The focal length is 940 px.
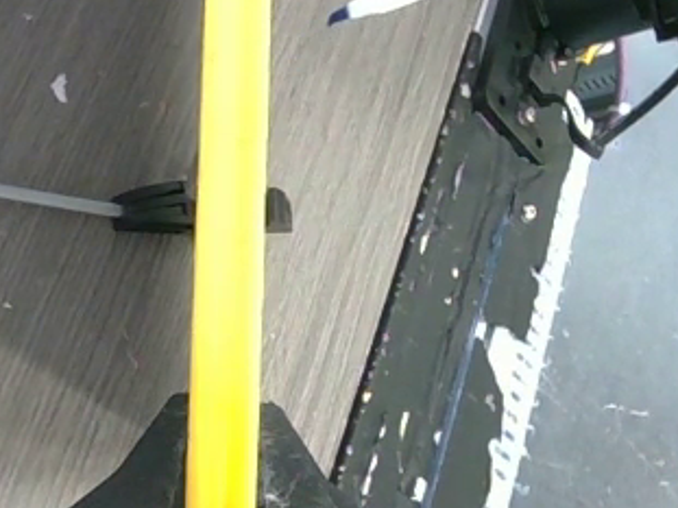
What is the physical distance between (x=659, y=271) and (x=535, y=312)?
162 mm

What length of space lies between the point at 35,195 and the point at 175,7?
4.20 inches

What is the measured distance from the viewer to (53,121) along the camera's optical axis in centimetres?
33.4

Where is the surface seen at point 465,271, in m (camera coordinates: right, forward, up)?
(0.065, 0.510, -0.010)

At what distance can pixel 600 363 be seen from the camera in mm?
600

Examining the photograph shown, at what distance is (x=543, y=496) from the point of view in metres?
0.538

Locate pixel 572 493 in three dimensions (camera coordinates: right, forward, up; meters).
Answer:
(0.135, 0.562, -0.141)

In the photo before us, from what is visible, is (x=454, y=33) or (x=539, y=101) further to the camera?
(x=539, y=101)

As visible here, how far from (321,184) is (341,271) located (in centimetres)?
4.1

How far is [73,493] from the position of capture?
32.3 centimetres

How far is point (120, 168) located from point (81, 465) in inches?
4.40

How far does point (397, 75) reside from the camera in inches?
19.09

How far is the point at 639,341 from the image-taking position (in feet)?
2.105

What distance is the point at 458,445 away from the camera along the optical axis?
0.487m

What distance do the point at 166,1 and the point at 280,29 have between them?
0.063 metres

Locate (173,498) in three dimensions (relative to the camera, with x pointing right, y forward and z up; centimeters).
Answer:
(-1.8, 9.8, -2.6)

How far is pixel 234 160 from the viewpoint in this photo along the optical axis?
0.292 ft

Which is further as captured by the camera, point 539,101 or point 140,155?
point 539,101

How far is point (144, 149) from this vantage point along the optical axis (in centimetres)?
36.3

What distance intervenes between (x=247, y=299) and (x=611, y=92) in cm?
59.8

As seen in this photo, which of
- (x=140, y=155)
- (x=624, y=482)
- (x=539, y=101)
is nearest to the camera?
(x=140, y=155)

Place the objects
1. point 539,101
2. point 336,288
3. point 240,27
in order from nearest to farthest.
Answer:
point 240,27 < point 336,288 < point 539,101

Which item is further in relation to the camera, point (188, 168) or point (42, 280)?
point (188, 168)
